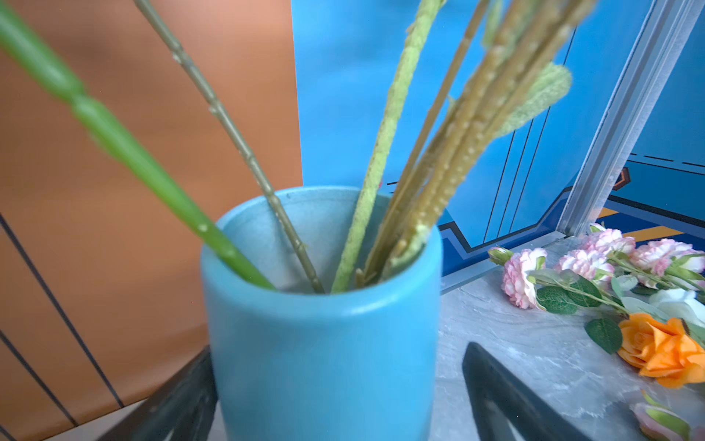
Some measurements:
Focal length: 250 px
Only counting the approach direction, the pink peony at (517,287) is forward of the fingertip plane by 18 centimeters.
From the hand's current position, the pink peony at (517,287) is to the right.
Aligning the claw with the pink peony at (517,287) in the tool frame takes 23 centimeters right and 13 centimeters down.
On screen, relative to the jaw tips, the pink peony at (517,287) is higher.
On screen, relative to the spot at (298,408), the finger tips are higher.
